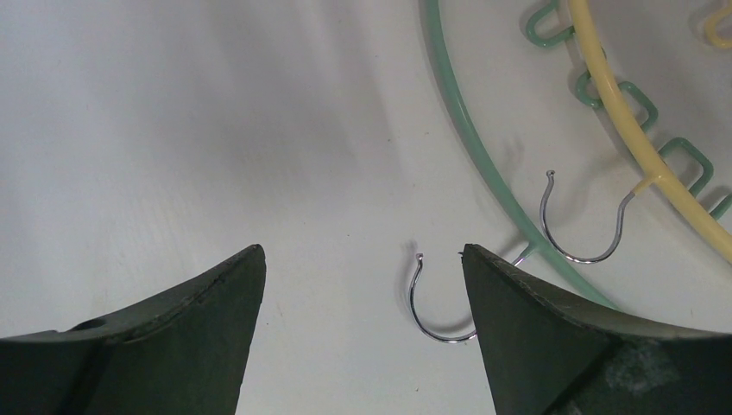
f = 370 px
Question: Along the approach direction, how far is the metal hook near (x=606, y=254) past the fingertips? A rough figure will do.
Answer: Around 4cm

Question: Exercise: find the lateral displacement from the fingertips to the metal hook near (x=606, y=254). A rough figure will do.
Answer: 14cm right

